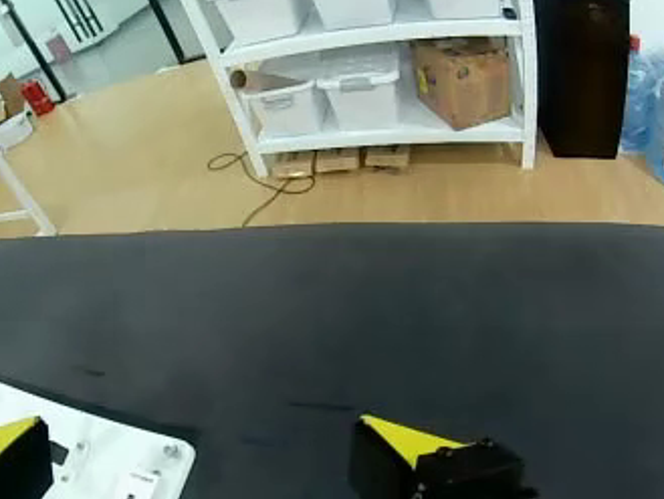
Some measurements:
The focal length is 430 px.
[request] Find the real distance, not the image one, between the spot at <273, 65> and the spot at <293, 394>. Answer in inches.
[reply] I get 59.3 inches.
[request] What's the length of the vector from the spot at <105, 7> to the spot at <507, 394>? Answer in inches.
[reply] Straight line: 136.9 inches.
[request] What is the distance between the camera and the spot at <21, 312>? Answer in inches.
[reply] The camera is 16.1 inches from the spot at <21, 312>.
[request] Estimate depth: the spot at <293, 394>. Answer in inches.
[reply] Its depth is about 11.4 inches.
[request] Between the spot at <301, 35> and the spot at <21, 312>, how far is it? Answer in inches.
[reply] They're about 49.0 inches apart.
[request] So how far away from us is the spot at <507, 394> in this picture? Answer in inches.
[reply] Close to 10.2 inches.
[request] Between the spot at <273, 65> and the spot at <105, 7>, what's closest to the camera?
[reply] Going with the spot at <273, 65>.
